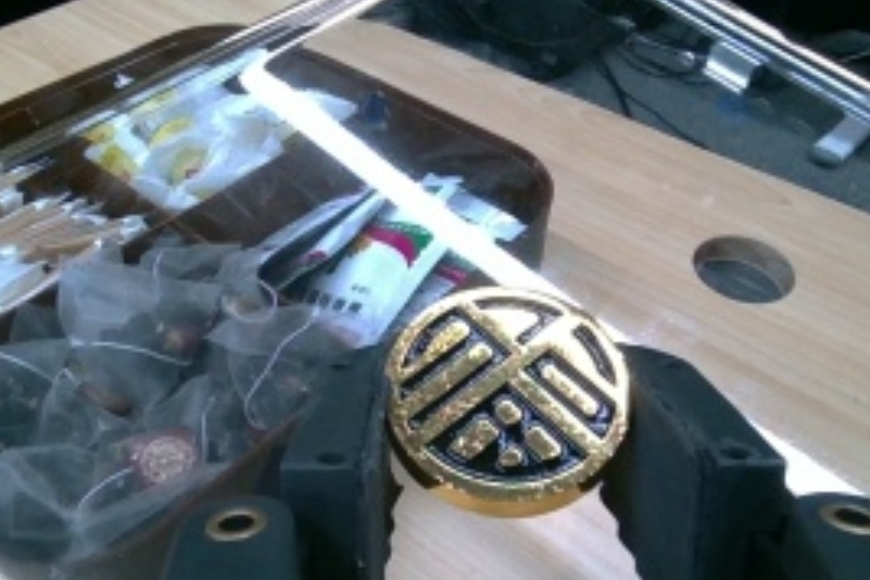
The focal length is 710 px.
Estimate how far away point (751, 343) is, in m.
0.324
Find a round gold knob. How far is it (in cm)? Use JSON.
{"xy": [503, 360], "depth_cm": 9.5}
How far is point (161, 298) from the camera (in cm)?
26.8
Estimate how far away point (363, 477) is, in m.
0.071
